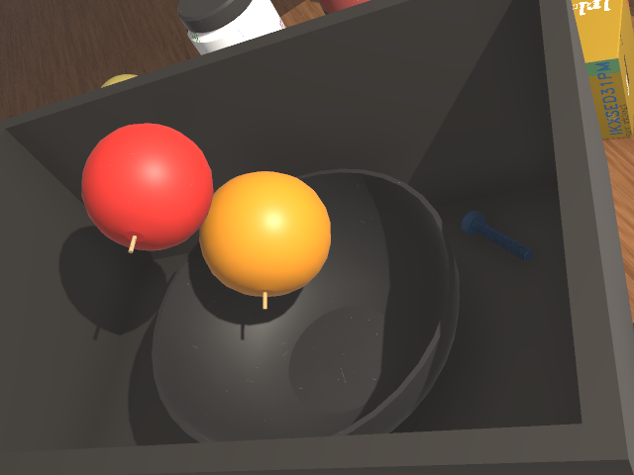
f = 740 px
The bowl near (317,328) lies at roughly fifty centimetres from the camera.
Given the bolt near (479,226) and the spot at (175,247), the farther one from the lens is the spot at (175,247).
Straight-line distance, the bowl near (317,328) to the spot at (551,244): sixteen centimetres.
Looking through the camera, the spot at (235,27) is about fifty-three centimetres away.
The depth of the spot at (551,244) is forty-six centimetres.
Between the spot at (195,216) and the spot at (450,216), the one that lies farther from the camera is the spot at (450,216).
